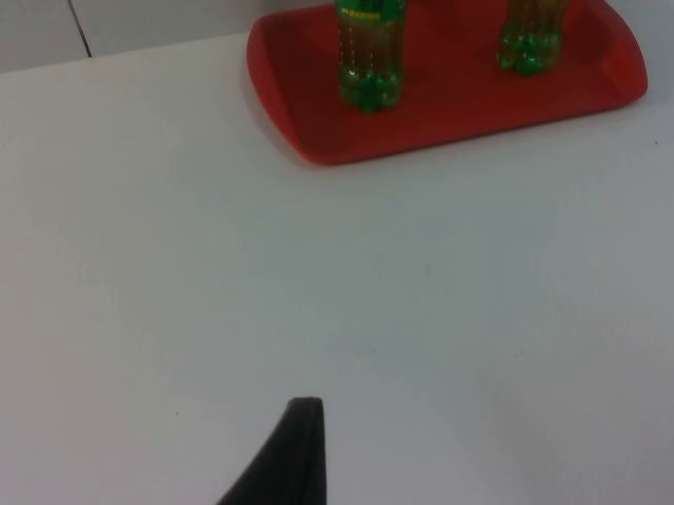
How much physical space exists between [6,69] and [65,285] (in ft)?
1.029

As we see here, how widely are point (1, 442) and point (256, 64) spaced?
404mm

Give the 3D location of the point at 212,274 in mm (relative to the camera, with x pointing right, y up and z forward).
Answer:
(-101, -8, 507)

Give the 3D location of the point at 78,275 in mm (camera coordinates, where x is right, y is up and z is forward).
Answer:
(-206, -8, 510)

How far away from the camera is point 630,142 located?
0.593m

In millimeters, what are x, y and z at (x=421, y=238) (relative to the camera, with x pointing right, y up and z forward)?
(66, 21, 526)

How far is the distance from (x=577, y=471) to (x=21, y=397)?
0.367 m

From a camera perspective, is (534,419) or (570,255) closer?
(534,419)

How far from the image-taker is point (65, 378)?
45.2 cm

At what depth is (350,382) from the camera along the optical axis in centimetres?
44.4

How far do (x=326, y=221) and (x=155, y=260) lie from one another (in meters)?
0.142

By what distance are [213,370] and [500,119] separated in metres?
0.351

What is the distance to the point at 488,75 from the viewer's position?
65.7 centimetres

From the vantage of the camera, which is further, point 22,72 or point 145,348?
point 22,72

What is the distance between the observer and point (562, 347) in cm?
45.8

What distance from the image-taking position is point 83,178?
0.581 meters

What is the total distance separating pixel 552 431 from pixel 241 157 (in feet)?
1.158

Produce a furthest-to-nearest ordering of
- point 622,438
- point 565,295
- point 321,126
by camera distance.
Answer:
point 321,126
point 565,295
point 622,438

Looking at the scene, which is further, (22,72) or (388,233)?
(22,72)

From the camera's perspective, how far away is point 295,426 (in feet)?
0.335

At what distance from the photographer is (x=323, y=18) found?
69.9 cm

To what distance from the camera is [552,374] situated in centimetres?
44.5

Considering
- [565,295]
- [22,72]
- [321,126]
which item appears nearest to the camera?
[565,295]
